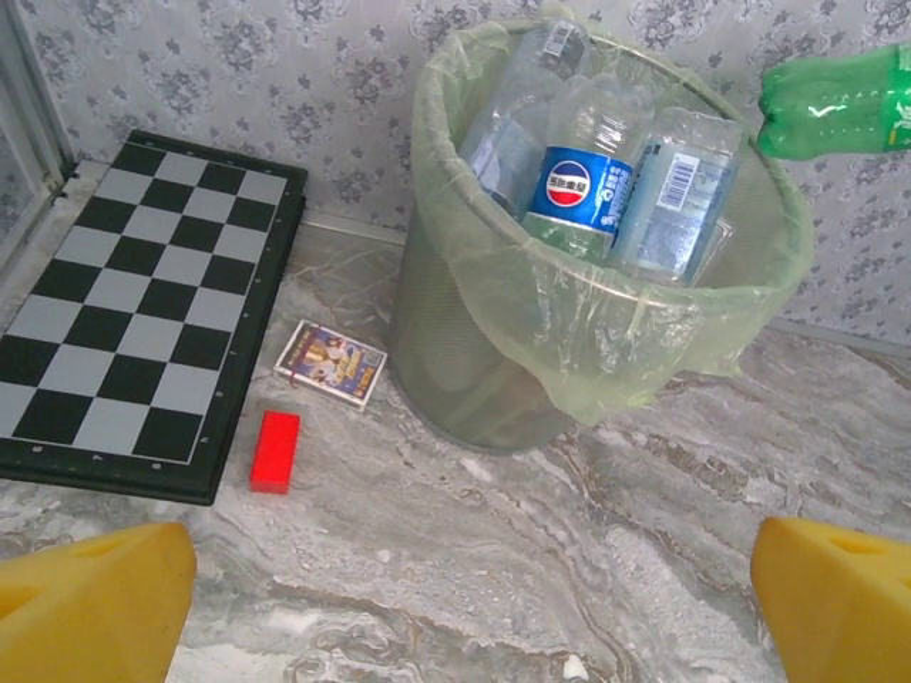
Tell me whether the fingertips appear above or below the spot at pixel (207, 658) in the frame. above
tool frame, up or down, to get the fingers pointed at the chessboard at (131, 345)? down
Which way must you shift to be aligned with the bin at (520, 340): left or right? right
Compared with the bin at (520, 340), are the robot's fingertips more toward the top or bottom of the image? bottom
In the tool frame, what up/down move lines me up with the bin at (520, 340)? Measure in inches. down 2.4 in
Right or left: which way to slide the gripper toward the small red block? left
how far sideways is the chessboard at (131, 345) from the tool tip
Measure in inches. left 10.7 in
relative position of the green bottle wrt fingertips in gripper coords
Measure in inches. right 8.5 in, up 2.2 in and forward 11.9 in
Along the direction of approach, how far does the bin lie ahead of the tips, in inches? 8.2 in
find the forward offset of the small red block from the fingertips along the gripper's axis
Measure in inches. 10.9 in
